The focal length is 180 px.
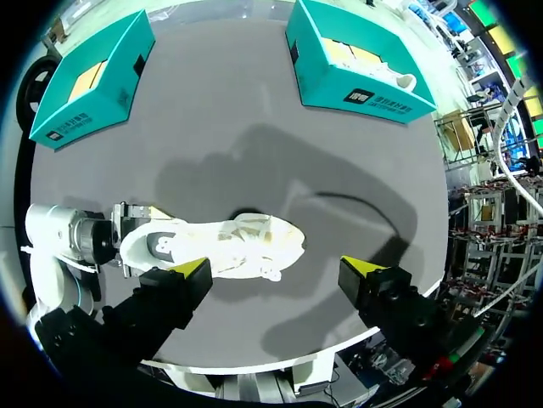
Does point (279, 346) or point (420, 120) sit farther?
point (420, 120)

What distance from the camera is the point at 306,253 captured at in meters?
0.34

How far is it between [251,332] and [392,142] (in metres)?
0.59

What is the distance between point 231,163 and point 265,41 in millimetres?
362

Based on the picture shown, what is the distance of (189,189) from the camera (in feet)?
0.99

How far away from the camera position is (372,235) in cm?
37.2

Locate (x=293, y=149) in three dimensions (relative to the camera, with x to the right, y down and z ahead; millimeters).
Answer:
(34, -92, 344)

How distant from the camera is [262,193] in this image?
1.072 ft

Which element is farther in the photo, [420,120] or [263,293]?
[420,120]

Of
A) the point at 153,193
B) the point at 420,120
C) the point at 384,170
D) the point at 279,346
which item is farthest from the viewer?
the point at 420,120

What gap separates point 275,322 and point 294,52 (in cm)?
61.6

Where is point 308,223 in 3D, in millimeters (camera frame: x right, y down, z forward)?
(63, 52, 341)

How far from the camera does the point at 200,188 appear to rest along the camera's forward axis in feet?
1.00

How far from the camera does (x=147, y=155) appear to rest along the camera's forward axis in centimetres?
28.5

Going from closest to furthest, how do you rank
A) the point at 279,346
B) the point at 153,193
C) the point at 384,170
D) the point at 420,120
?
the point at 153,193, the point at 279,346, the point at 384,170, the point at 420,120

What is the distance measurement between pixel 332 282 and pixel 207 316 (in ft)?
0.90

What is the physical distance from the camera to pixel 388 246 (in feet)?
1.25

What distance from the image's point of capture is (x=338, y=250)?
1.152ft

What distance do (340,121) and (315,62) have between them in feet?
0.51

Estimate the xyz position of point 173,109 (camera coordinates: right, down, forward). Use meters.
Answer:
(-0.212, -0.181, 0.300)

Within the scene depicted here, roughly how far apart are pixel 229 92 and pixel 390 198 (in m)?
0.45

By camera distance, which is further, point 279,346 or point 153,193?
point 279,346

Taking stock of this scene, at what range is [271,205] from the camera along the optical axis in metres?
0.33
